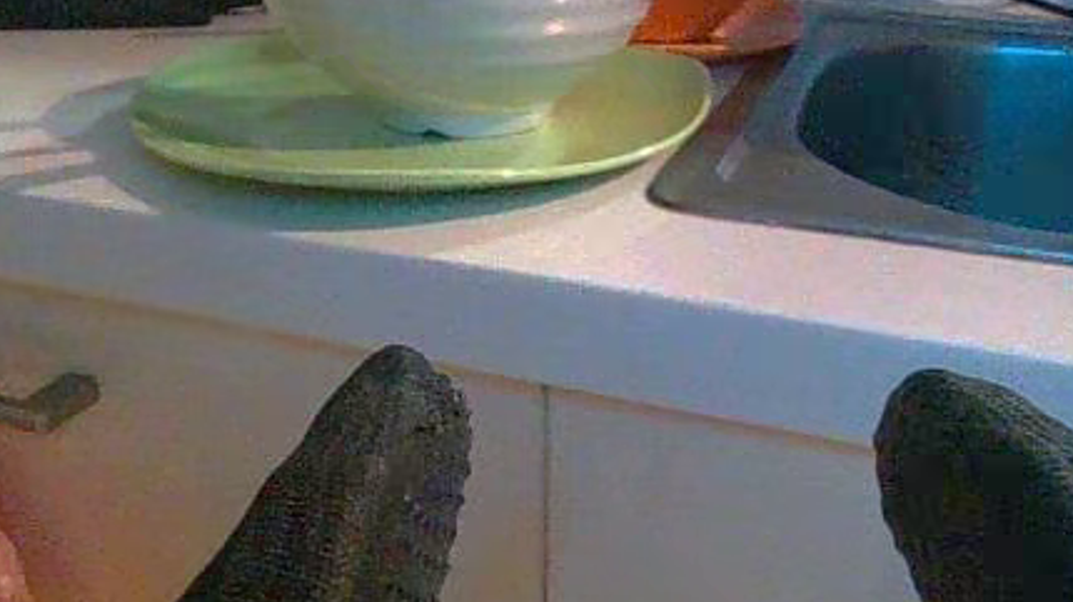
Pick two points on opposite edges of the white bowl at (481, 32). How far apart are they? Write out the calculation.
True span ≈ 12.5 cm
Edges: (279, 21), (628, 41)
Span in the image = √((628 - 279)² + (41 - 21)²) = 350 px
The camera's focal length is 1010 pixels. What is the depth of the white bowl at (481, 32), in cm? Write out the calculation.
Depth = focal length · true span / span in the image = 1010 · 12.5 / 350 = 36.1 cm
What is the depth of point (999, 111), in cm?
63.5
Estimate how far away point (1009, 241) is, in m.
0.321
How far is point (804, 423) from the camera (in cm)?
28.4
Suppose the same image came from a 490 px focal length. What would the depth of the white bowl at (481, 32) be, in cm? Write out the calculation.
Depth = focal length · true span / span in the image = 490 · 12.5 / 350 = 17.5 cm
